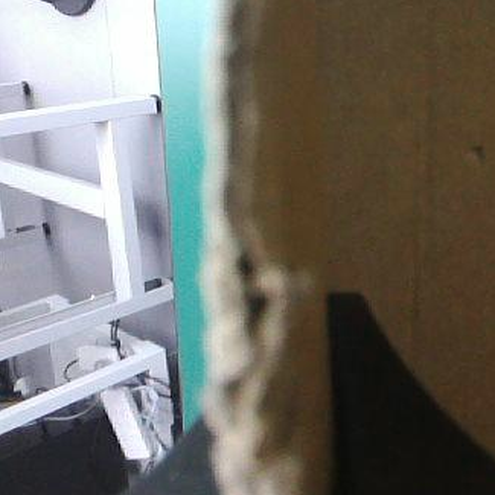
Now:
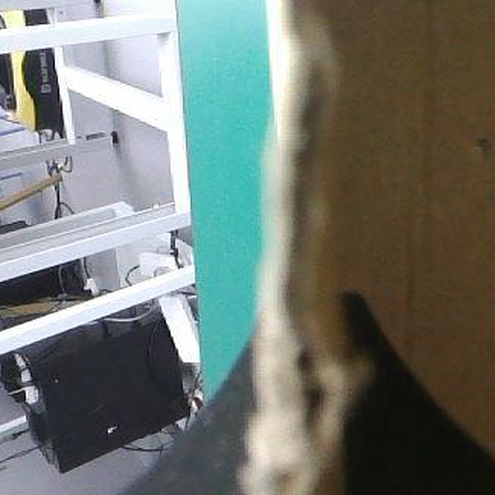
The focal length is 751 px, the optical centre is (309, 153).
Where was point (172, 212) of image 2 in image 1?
[113, 301]
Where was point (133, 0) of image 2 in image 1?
[66, 91]
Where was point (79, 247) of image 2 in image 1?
[10, 345]
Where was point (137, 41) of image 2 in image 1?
[73, 131]
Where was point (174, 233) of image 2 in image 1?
[115, 323]
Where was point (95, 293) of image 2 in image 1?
[27, 393]
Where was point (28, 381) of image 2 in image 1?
out of view
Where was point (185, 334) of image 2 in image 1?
[129, 428]
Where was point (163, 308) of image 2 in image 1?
[105, 403]
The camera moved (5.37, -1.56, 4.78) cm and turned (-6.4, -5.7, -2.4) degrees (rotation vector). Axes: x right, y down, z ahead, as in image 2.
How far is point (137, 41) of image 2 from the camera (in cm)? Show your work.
In image 1: (73, 131)
Lens distortion: small
Without the rotation = (73, 131) rotated by (6.4, 5.7, 2.4) degrees = (154, 40)
Parallax in x = 154 − 137 = 17 px
Pixels from centre = 154 − 309 = -155 px
Depth = (focal length × move right − pixels from centre × move ahead) ÷ parallax = (751 × 5.37 − (-155) × 4.78) ÷ 17 = (4032.87 − (-740.9)) ÷ 17 = 4773.77 ÷ 17 = 280.8 cm
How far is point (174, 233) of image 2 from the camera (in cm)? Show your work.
In image 1: (115, 323)
Lens distortion: small
Without the rotation = (115, 323) rotated by (6.4, 5.7, 2.4) degrees = (191, 228)
Parallax in x = 191 − 174 = 17 px
Pixels from centre = 191 − 309 = -118 px
Depth = (focal length × move right − pixels from centre × move ahead) ÷ parallax = (751 × 5.37 − (-118) × 4.78) ÷ 17 = (4032.87 − (-564.04)) ÷ 17 = 4596.91 ÷ 17 = 270.4 cm
